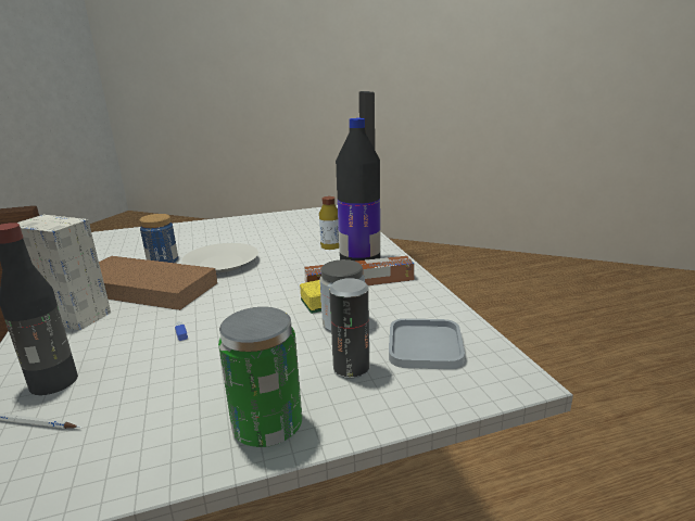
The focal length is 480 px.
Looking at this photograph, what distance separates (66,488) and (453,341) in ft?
1.737

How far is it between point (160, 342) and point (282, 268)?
0.331 metres

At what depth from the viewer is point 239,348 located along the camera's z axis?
0.516m

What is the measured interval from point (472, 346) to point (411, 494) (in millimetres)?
1005

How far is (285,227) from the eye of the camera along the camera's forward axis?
1.325 meters

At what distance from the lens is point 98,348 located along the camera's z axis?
781 millimetres

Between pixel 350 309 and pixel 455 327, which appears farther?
pixel 455 327

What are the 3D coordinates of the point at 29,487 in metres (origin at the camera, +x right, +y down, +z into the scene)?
(-0.335, 0.241, 0.528)

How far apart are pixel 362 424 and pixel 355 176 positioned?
49.5 cm

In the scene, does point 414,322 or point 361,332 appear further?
point 414,322

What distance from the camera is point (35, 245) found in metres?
0.798

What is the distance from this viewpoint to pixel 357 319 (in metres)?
0.645

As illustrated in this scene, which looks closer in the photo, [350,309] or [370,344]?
[350,309]

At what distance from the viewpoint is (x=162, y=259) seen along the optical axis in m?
1.081

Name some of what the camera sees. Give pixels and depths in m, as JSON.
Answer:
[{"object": "jar", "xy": [261, 376], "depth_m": 0.523}, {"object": "bottle", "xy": [358, 195], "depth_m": 0.945}, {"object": "can", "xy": [350, 327], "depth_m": 0.647}]

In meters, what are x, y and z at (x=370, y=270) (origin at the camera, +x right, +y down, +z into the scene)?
(0.047, 0.020, 0.951)

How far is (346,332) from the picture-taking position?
65.0 cm

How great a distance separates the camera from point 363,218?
0.963 metres
